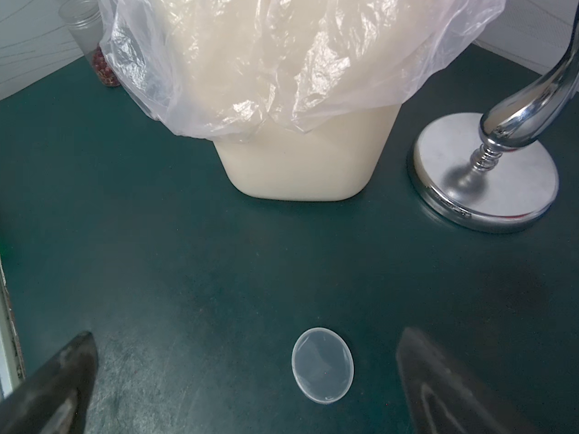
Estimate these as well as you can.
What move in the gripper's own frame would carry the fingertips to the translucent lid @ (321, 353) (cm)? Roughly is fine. Right: 7 centimetres / down: 19 centimetres / forward: 13 centimetres
